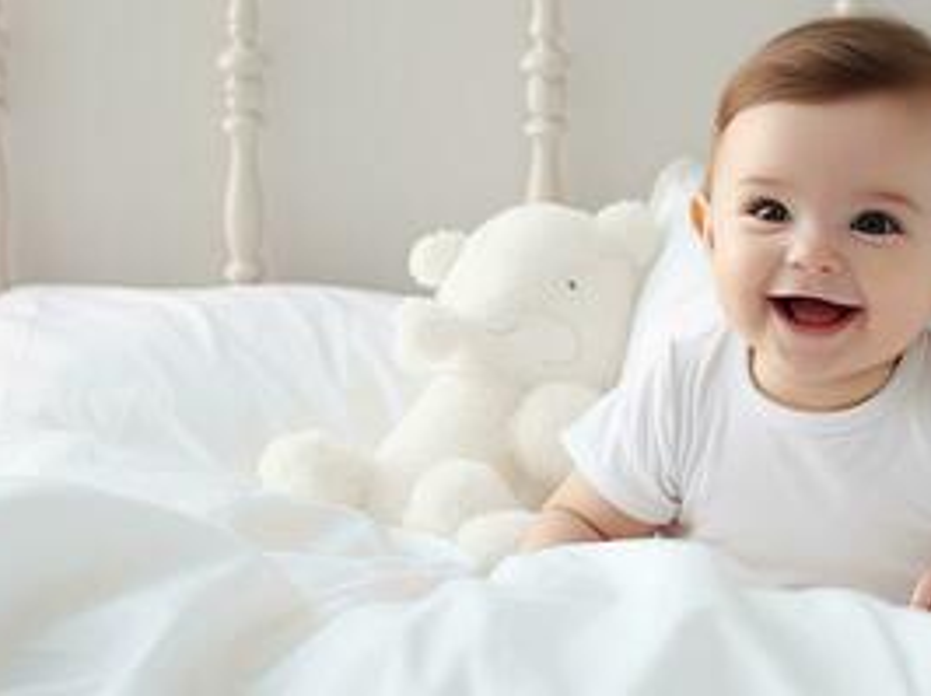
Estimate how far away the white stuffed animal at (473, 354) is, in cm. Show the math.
Edge pixels: (640, 202), (400, 528)
Physical span: about 26.6 cm
Span in the image = sqrt((640 - 400)^2 + (528 - 202)^2) = 405 px
Focal length: about 1920 px
Distance from the camera = focal length * physical span / span in the image = 1920 * 26.6 / 405 = 126.1 cm
